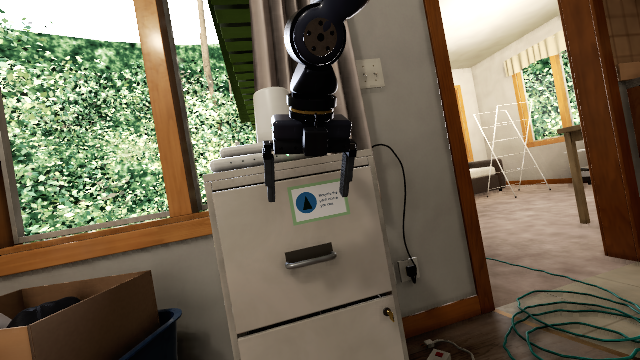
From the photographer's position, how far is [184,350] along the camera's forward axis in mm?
926

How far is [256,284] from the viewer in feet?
1.788

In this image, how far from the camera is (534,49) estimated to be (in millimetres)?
4261

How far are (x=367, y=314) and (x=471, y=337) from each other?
0.704 meters

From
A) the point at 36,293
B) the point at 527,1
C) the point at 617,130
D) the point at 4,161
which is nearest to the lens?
the point at 36,293

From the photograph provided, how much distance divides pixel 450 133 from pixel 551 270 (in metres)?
0.991

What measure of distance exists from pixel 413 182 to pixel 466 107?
17.302ft

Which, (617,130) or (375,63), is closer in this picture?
(375,63)

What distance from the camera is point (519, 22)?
3.942 m

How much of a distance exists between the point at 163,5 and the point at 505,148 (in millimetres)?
5760

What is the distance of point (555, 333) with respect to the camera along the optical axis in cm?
96.6

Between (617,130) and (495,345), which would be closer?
(495,345)

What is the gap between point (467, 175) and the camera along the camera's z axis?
46.20 inches

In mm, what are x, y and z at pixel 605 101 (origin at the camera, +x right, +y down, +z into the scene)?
(1452, -399, 1394)

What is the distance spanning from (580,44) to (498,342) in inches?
61.90

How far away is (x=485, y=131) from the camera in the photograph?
18.018ft

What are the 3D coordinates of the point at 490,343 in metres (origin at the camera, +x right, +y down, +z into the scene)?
(0.607, 0.582, 0.975)

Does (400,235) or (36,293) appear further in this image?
(400,235)

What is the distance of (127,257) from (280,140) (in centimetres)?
84.0

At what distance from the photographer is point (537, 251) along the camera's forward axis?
173.7 cm

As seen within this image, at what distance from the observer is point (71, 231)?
0.937m

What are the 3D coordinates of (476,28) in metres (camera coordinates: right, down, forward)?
(2.223, -2.152, 3.892)

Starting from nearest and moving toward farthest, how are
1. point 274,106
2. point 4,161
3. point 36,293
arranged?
point 274,106
point 36,293
point 4,161
